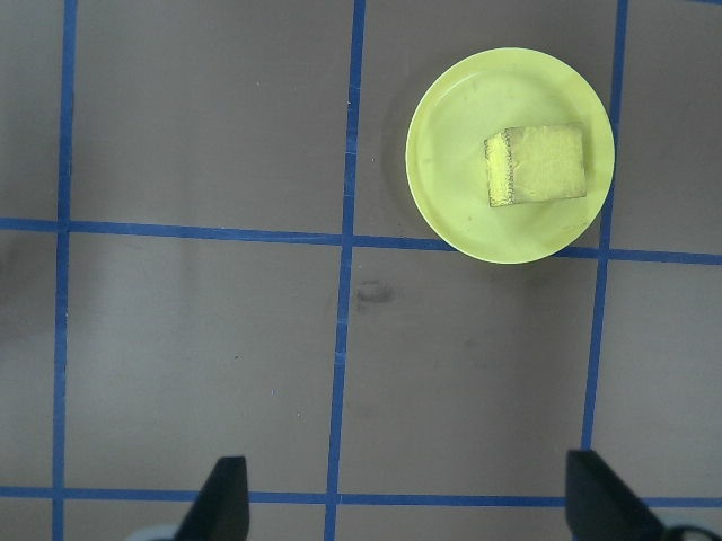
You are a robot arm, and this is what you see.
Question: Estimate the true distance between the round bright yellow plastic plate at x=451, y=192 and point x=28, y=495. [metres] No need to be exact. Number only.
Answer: 0.47

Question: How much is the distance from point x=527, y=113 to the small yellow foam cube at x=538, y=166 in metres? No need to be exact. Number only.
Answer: 0.08

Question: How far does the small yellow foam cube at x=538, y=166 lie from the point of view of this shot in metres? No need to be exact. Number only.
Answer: 0.41

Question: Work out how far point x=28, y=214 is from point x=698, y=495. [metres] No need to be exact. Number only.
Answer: 0.68

